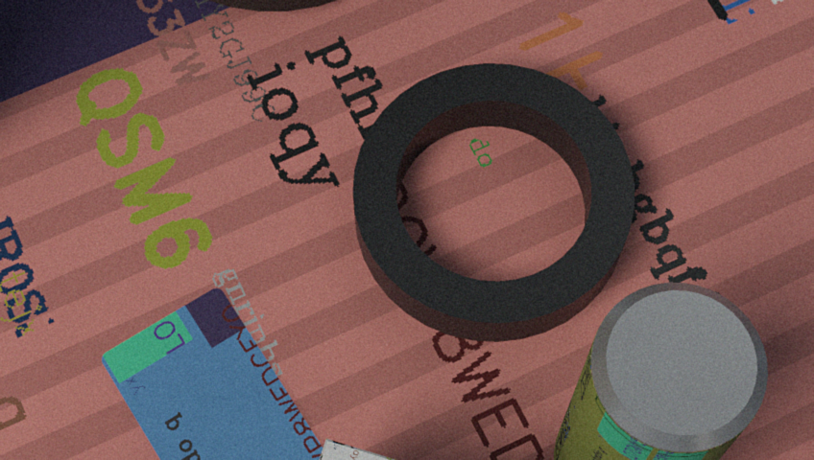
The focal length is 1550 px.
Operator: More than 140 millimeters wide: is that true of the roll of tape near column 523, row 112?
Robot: no
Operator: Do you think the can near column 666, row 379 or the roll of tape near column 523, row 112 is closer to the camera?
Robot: can
